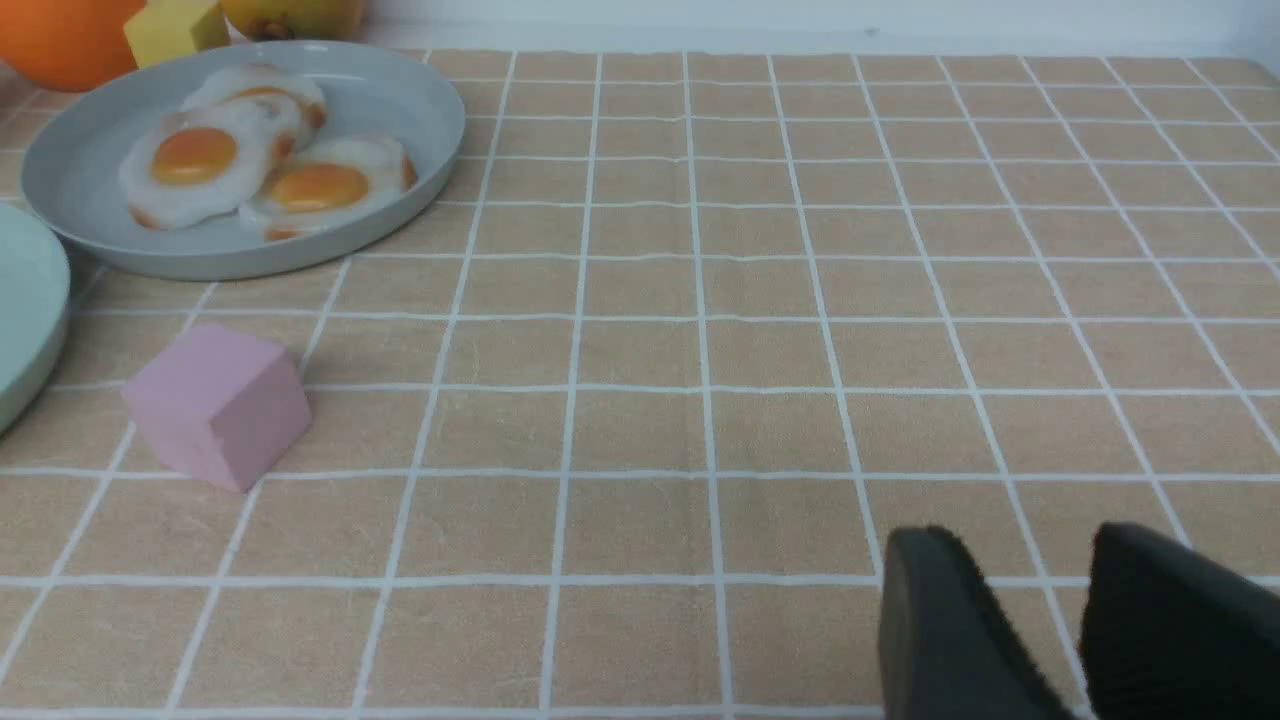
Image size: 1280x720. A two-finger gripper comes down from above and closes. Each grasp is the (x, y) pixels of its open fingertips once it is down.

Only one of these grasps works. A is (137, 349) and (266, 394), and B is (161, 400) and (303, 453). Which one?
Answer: B

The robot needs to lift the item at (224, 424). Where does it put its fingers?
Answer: [[140, 521], [303, 347]]

